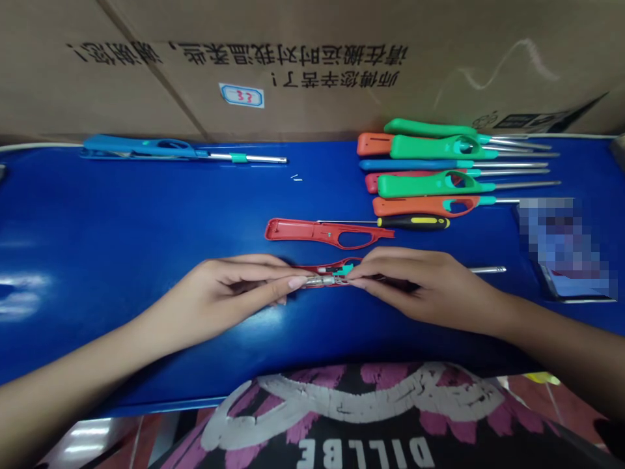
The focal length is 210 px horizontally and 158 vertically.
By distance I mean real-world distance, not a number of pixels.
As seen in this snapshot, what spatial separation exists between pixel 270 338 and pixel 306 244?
5.28 inches

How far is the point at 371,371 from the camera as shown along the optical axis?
16.5cm

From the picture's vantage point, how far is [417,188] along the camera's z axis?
242 millimetres

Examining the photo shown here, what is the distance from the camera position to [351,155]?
0.30 metres

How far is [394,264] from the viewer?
16.4cm

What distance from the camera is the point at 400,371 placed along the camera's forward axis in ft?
0.53

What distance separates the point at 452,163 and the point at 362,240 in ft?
0.63

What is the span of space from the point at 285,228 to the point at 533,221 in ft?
1.07

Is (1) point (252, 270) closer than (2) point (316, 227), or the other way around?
(1) point (252, 270)

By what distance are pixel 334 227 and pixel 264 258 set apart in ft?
0.31

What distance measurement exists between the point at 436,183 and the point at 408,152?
0.07m

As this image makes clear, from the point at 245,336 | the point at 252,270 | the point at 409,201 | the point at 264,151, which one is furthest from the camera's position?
the point at 264,151

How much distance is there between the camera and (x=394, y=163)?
26.5 cm

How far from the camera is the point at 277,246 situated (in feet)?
0.85

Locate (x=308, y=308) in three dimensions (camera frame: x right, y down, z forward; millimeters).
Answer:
(-4, 103, 219)

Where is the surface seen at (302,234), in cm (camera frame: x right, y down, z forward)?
(-1.2, 0.0, 25.0)

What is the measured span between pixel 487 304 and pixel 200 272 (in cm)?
22.1

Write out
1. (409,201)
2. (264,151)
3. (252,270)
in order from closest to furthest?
(252,270)
(409,201)
(264,151)

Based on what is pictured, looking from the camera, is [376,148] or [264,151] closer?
[376,148]

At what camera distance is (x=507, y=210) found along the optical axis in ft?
0.87

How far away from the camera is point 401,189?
0.24m

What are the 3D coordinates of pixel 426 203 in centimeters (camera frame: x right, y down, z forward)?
(14.1, -5.2, 25.1)
